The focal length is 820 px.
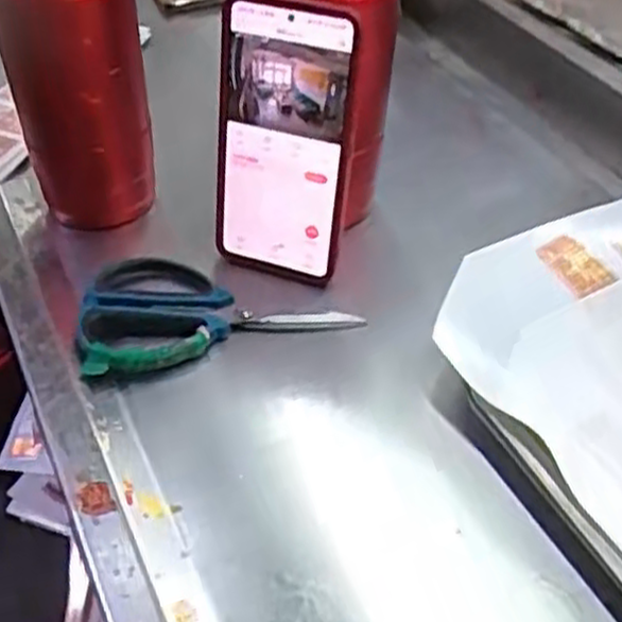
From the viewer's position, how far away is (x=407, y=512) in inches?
16.14

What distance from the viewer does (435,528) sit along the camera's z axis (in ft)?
1.325

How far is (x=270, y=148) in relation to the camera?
48.9cm

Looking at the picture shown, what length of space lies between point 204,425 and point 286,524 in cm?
7.5

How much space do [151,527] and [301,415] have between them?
0.100 metres

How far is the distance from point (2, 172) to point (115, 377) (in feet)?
0.729

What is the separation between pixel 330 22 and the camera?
1.445 ft

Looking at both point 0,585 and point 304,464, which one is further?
point 0,585

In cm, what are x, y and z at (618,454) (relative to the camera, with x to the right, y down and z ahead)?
(15.7, 7.3, 42.6)

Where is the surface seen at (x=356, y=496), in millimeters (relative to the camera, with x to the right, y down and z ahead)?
(22, 92, 414)

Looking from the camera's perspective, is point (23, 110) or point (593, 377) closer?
point (593, 377)

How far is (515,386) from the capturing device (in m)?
0.444

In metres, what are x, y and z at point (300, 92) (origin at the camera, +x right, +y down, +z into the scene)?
(-0.006, -0.124, 0.464)

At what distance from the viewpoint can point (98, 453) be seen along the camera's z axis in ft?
1.384

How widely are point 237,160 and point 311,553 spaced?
9.39 inches

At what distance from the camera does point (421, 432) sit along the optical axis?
44.0cm

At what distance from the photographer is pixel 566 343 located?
1.523 ft

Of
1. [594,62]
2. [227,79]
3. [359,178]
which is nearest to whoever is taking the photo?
[227,79]

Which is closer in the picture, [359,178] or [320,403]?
[320,403]

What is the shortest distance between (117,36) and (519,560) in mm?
359

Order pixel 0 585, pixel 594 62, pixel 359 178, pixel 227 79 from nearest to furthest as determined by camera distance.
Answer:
pixel 227 79
pixel 359 178
pixel 594 62
pixel 0 585

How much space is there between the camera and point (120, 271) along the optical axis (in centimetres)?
50.9

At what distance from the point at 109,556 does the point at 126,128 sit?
26.8 centimetres
